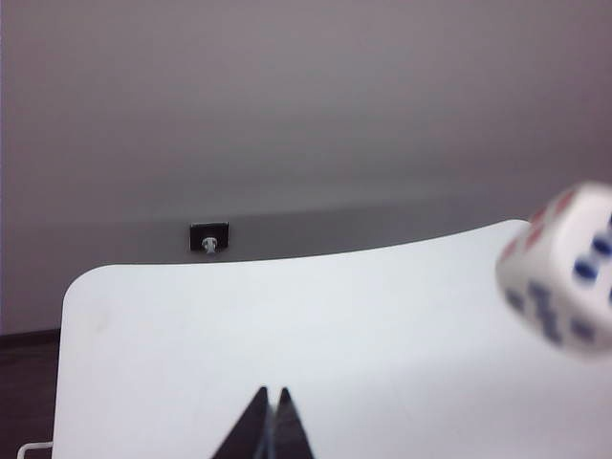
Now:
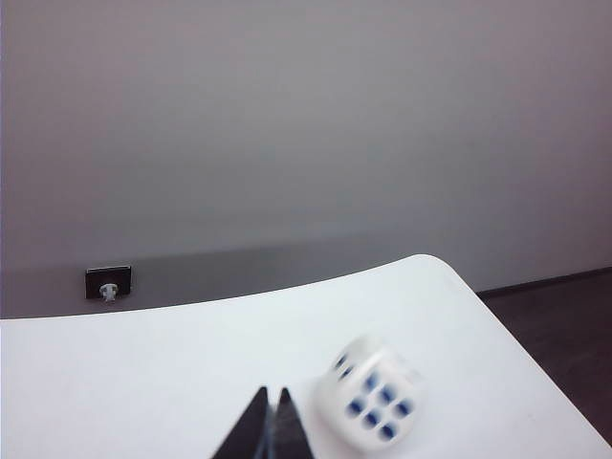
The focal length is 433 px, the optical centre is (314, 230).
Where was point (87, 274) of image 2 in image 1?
[191, 228]
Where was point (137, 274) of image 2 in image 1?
[233, 230]
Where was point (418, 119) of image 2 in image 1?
[522, 71]
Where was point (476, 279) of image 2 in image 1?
hidden
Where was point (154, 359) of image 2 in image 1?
[252, 307]
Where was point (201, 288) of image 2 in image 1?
[290, 245]
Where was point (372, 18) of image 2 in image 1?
out of view
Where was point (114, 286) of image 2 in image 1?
[214, 240]
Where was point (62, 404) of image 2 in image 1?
[177, 341]
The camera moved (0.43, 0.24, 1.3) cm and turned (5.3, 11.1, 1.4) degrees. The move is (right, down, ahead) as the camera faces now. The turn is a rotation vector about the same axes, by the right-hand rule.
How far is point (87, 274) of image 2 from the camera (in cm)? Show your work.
In image 1: (191, 228)
Lens distortion: small
Without the rotation = (191, 228) rotated by (-5.3, -11.1, -1.4) degrees = (93, 274)
Parallax in x = 93 - 87 = 6 px, too small to triangulate
Depth by eye ~ 89.8 cm
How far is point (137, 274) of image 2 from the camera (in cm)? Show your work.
In image 1: (233, 230)
Lens distortion: small
Without the rotation = (233, 230) rotated by (-5.3, -11.1, -1.4) degrees = (142, 275)
Parallax in x = 142 - 137 = 5 px, too small to triangulate
Depth by eye ~ 95.7 cm
